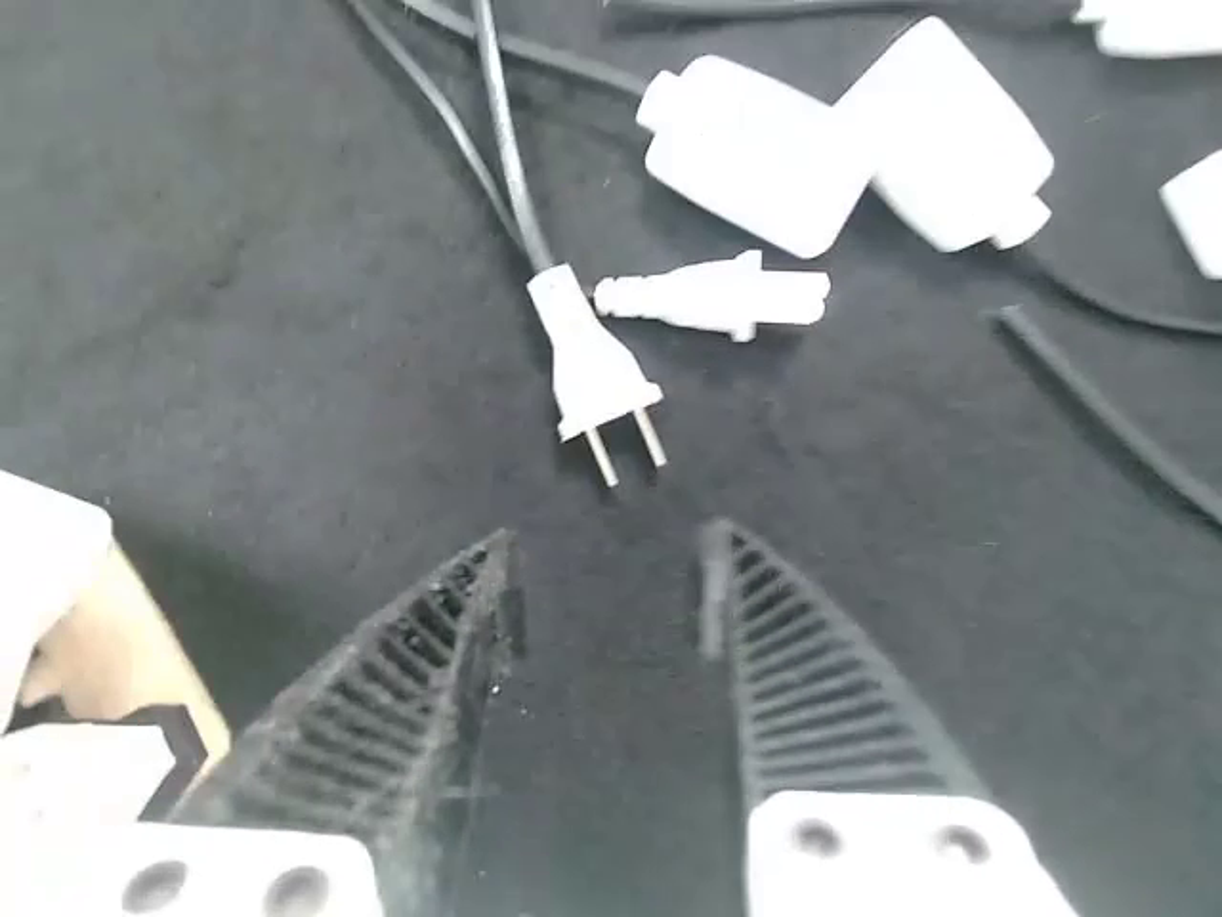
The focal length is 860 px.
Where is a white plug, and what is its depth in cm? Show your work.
Location: (728, 297)
Edges: (642, 317), (827, 280)
Size in the image = sqrt((827 - 642)^2 + (317 - 280)^2) = 189 px
Actual size: about 4.4 cm
Distance = focal length * actual size / size in the image = 860 * 4.4 / 189 = 20.0 cm
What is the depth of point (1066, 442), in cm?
21.8
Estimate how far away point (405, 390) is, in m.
0.213
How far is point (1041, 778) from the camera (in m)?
0.204
